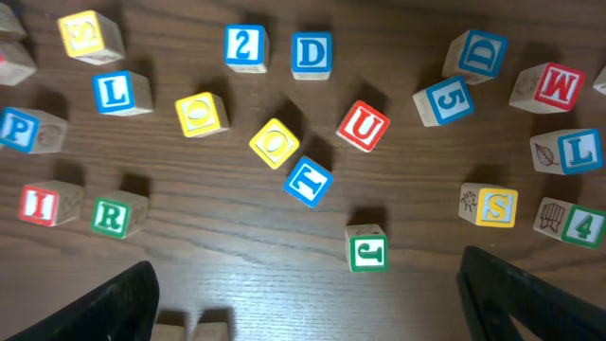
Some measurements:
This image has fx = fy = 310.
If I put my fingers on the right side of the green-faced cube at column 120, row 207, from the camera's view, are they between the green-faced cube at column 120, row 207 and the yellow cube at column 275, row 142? yes
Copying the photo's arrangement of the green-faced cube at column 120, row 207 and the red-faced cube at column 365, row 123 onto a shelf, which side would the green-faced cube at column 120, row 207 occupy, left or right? left
